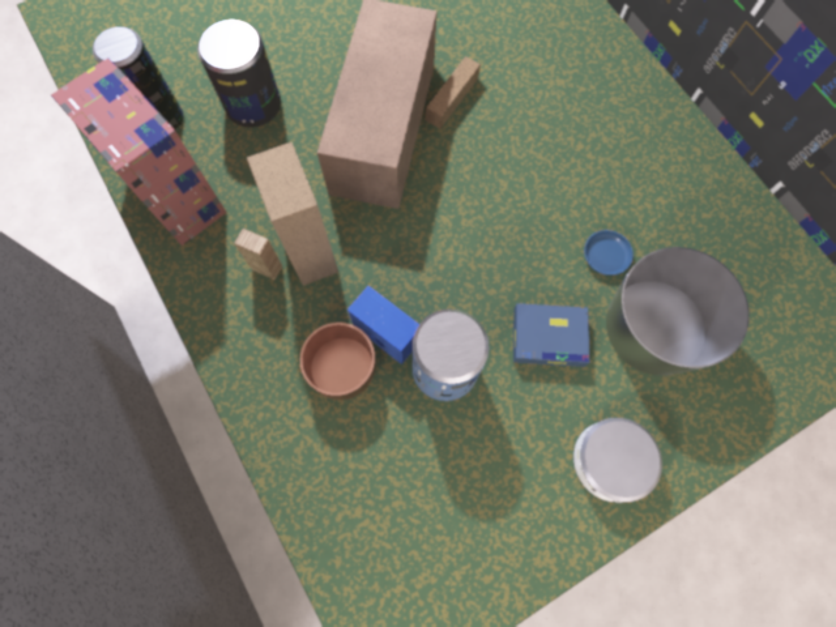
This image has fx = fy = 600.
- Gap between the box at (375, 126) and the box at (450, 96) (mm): 6 millimeters
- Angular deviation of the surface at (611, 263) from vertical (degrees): 89 deg
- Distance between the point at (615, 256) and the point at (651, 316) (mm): 83 millimeters
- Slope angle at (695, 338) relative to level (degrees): 0 deg
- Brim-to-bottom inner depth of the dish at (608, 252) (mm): 9 millimeters
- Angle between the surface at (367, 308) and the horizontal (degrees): 0 deg
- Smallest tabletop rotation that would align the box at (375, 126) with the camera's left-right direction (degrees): 78 deg
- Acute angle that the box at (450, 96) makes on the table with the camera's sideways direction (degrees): 57 deg
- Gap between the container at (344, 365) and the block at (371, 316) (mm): 6 millimeters
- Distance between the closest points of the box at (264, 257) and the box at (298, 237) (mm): 14 millimeters
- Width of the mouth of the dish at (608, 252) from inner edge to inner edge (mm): 55 millimeters
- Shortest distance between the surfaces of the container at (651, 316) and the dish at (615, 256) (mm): 15 millimeters
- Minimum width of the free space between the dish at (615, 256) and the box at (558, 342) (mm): 52 millimeters
